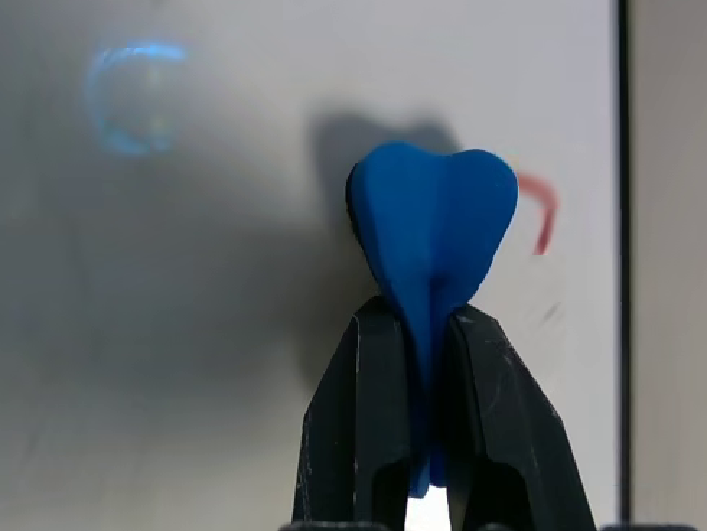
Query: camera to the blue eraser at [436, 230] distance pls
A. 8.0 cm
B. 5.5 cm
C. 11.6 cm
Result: C
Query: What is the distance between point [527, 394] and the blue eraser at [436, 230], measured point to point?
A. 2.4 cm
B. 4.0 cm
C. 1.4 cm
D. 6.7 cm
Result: B
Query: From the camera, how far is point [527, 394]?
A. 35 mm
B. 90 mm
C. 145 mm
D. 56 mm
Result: B
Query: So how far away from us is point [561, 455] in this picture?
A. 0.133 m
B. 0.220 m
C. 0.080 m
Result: C
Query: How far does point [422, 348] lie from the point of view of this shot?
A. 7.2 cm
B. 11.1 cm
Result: B
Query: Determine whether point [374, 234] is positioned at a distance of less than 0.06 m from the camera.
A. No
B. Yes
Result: A
